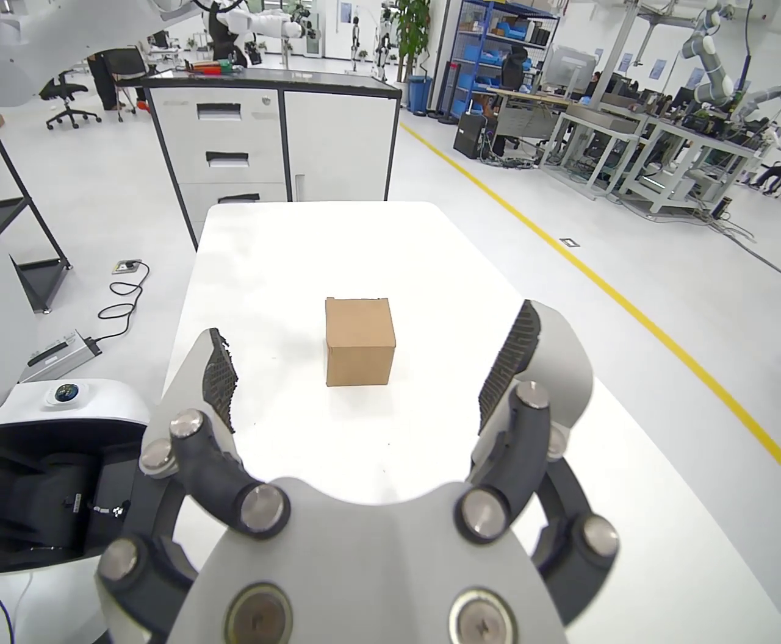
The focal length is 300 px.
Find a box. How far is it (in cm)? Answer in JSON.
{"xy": [359, 327], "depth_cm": 34.9}
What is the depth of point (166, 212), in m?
2.01
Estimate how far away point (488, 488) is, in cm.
6.5
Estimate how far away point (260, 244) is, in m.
0.60
